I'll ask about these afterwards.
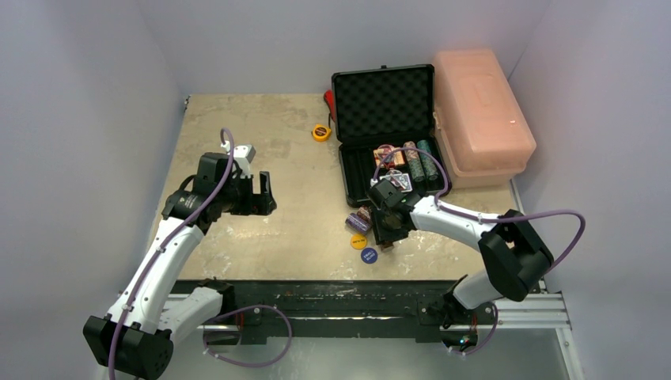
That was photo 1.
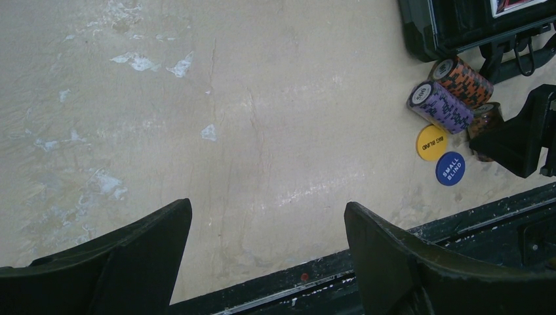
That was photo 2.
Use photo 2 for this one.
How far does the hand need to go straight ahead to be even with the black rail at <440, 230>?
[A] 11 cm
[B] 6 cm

[A]

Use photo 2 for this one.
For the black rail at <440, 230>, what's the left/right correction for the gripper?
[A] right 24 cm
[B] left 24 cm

[A]

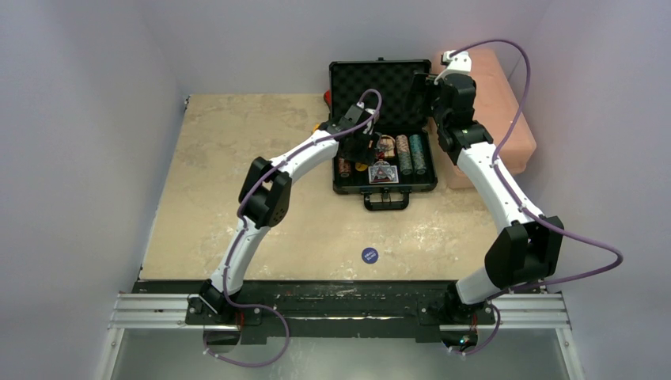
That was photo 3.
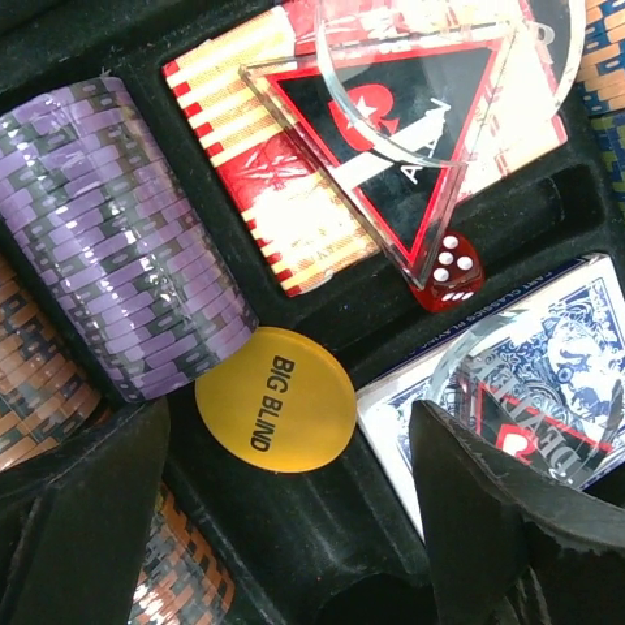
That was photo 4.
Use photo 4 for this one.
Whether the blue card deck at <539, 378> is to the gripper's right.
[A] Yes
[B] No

[A]

